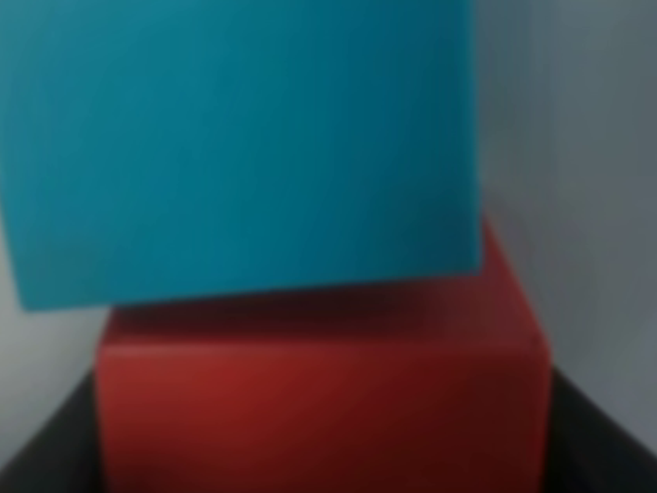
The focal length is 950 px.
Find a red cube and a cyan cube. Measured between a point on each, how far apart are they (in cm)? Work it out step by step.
Red cube: at (320, 401), depth ~ 9.6 cm
Cyan cube: at (216, 42), depth ~ 7.9 cm
Offset across the image ~ 3.6 cm
Depth offset = 9.6 - 7.9 = 1.7 cm
Distance = sqrt(offset across the image**2 + depth offset**2) = sqrt(3.6**2 + 1.7**2) = 4.0 cm
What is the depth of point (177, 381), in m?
0.096
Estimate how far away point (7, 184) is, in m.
0.082
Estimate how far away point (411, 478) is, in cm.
9.8
